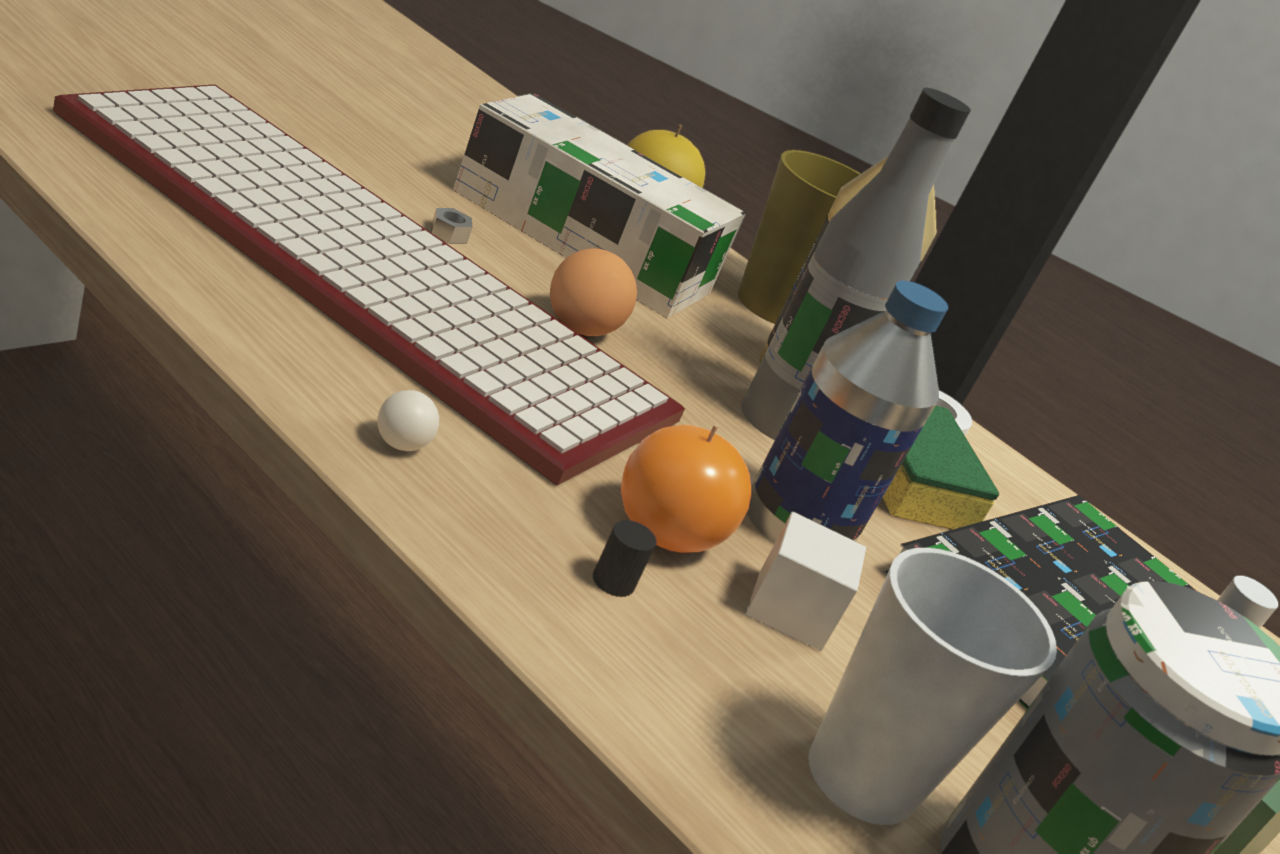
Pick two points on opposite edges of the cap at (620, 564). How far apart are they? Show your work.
Actual size ≈ 3.8 cm
Endpoints: (607, 593), (640, 524)
Size in pixels = √((640 - 607)² + (593 - 524)²) = 76 px
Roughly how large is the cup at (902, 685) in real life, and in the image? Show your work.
Actual size ≈ 12.3 cm
Endpoints: (815, 779), (1004, 578)
Size in pixels = √((1004 - 815)² + (779 - 578)²) = 276 px
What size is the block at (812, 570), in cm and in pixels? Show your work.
Actual size ≈ 5.8 cm
Endpoints: (783, 632), (832, 531)
Size in pixels = √((832 - 783)² + (632 - 531)²) = 112 px
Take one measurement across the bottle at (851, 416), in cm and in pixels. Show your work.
Actual size ≈ 6.7 cm
Endpoints: (800, 389), (910, 447)
Size in pixels = √((910 - 800)² + (447 - 389)²) = 124 px
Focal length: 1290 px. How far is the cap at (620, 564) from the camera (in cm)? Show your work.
Depth = focal length × actual size / size in pixels = 1290 × 3.8 / 76 = 64.5 cm
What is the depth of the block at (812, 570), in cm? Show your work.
Depth = focal length × actual size / size in pixels = 1290 × 5.8 / 112 = 66.8 cm
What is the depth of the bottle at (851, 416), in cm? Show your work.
Depth = focal length × actual size / size in pixels = 1290 × 6.7 / 124 = 69.7 cm
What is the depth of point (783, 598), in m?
0.654
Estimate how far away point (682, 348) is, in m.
0.889
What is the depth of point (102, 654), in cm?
138.5
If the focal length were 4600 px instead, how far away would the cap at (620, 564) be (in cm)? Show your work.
Depth = focal length × actual size / size in pixels = 4600 × 3.8 / 76 = 230.0 cm
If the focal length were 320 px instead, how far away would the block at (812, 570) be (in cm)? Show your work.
Depth = focal length × actual size / size in pixels = 320 × 5.8 / 112 = 16.6 cm
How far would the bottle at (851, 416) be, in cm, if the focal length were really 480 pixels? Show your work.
Depth = focal length × actual size / size in pixels = 480 × 6.7 / 124 = 25.9 cm
